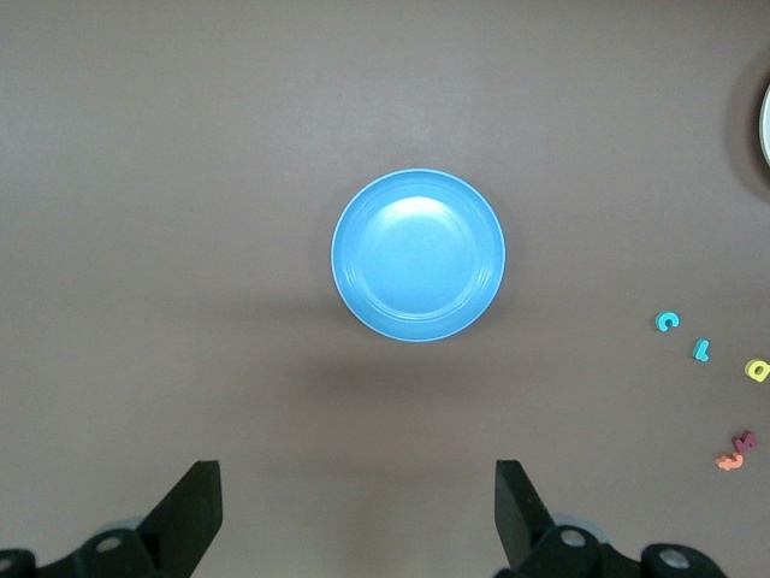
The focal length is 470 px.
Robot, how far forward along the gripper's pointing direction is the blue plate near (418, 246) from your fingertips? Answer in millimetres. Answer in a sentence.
The along-axis distance from the fingertips to the blue plate near (418, 246) works out to 392 millimetres.
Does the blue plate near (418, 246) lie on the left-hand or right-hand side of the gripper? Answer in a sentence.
For alignment with the blue plate near (418, 246), the direction of travel is right.
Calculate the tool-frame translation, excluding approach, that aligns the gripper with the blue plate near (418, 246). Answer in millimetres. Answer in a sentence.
To line the gripper up with the blue plate near (418, 246) in its own frame, it should move 44 millimetres to the right and 84 millimetres up.
